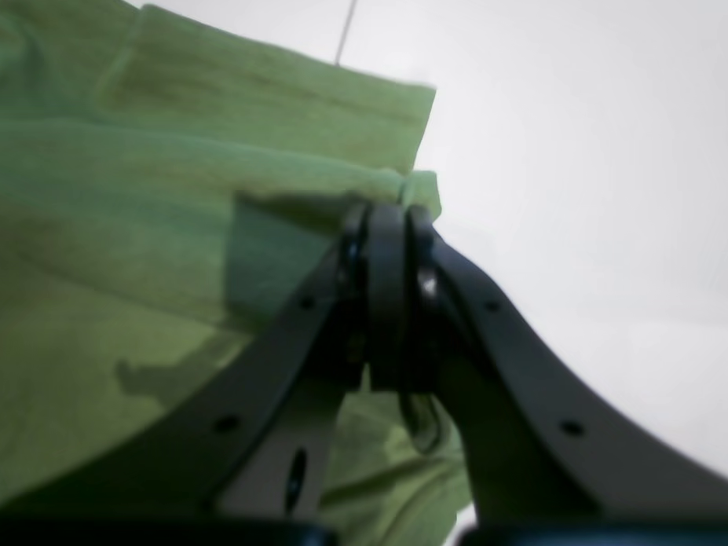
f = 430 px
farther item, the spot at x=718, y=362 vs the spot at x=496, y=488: The spot at x=718, y=362
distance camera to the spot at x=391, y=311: 9 cm
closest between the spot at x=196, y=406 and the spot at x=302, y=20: The spot at x=196, y=406
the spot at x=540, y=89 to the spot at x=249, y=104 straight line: 13 cm
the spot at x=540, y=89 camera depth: 19 cm
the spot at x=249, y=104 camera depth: 17 cm
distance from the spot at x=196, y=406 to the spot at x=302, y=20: 17 cm
